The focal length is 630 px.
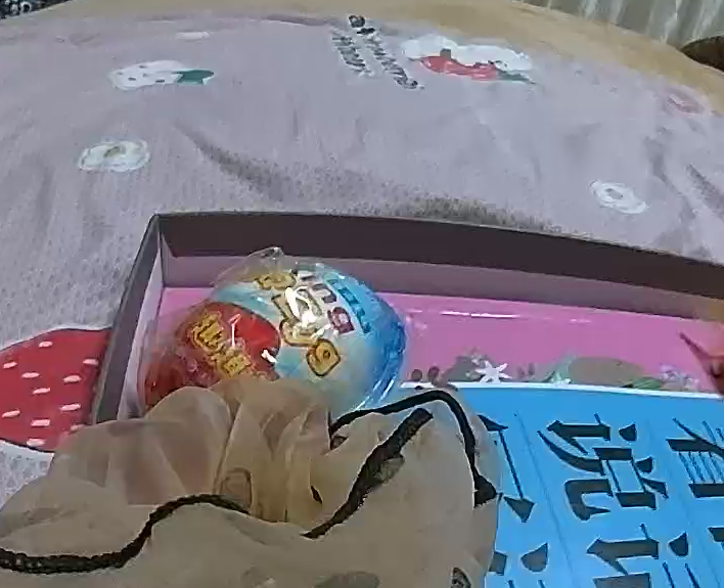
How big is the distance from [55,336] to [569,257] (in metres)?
0.193

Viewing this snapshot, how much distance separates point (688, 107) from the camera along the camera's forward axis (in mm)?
645

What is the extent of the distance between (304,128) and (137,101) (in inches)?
4.30

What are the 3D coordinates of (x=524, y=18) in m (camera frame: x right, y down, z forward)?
(0.281, -0.509, 1.038)

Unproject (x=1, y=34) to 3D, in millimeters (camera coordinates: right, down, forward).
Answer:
(-359, -295, 542)

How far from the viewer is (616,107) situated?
20.89 inches

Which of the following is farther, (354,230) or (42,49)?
(42,49)

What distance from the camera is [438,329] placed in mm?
224

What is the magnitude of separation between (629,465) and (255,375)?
0.123m

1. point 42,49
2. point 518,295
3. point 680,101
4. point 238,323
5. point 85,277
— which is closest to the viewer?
point 238,323

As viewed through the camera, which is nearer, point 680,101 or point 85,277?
point 85,277

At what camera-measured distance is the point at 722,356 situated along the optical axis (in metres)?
0.242

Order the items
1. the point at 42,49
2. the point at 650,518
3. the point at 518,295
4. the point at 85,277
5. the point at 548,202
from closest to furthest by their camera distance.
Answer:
the point at 650,518 → the point at 85,277 → the point at 518,295 → the point at 548,202 → the point at 42,49

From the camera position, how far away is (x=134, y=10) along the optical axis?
73.3 centimetres

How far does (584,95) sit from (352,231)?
416mm

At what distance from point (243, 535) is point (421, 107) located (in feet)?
1.230

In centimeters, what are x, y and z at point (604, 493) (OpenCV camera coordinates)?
(7.4, 5.7, 17.3)

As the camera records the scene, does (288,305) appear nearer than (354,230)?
Yes

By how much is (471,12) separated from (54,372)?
0.961 metres

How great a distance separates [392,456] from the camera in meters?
0.080

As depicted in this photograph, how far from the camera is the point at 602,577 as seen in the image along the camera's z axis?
0.490ft

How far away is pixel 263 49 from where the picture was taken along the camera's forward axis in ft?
1.620

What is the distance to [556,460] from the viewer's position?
0.182m
